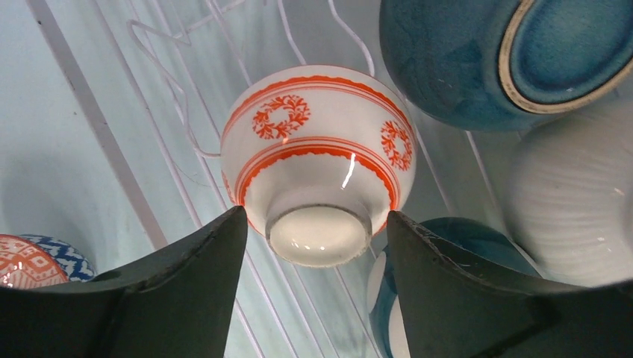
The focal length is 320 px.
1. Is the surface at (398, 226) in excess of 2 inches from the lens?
Yes
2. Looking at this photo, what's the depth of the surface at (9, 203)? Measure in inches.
Approx. 11.7 inches
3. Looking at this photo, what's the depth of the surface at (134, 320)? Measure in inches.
Approx. 2.4 inches
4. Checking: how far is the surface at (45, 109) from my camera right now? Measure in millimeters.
Approx. 279 millimeters
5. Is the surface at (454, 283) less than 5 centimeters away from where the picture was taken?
No
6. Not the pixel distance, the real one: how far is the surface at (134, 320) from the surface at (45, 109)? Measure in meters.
Approx. 0.313 meters
